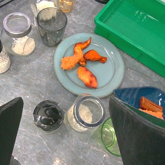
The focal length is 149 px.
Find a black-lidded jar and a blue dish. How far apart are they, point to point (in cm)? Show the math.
Black-lidded jar: at (48, 115), depth ≈ 28.8 cm
Blue dish: at (155, 100), depth ≈ 42.7 cm
Offset in the image plane ≈ 29.3 cm
Depth offset = 42.7 − 28.8 = 13.9 cm
Straight-line distance = √(offset in the image plane² + depth offset²) = √(29.3² + 13.9²) = 32.4 cm
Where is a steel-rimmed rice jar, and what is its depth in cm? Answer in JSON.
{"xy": [87, 115], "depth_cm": 30.8}
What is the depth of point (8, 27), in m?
0.356
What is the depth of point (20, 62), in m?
0.443
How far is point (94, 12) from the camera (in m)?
0.552
